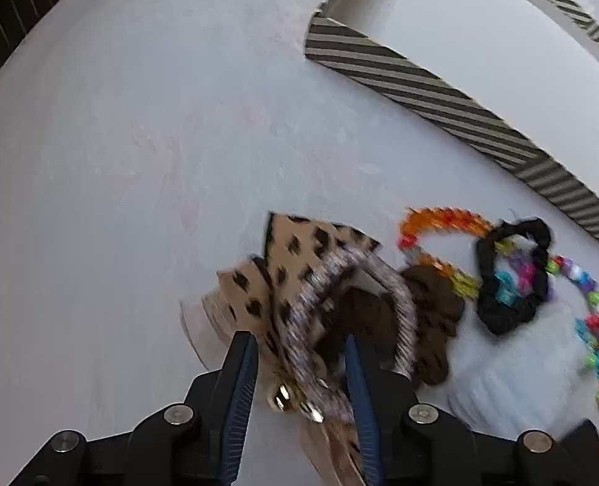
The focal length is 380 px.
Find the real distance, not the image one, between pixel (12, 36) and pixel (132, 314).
About 31.3 cm.
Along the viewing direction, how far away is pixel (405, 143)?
About 19.6 cm.
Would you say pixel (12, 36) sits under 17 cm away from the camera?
No.
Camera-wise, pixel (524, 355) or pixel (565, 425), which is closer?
Pixel (524, 355).
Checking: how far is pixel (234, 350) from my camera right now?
About 10.3 cm.
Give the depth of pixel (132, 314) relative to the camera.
About 14.4 cm.
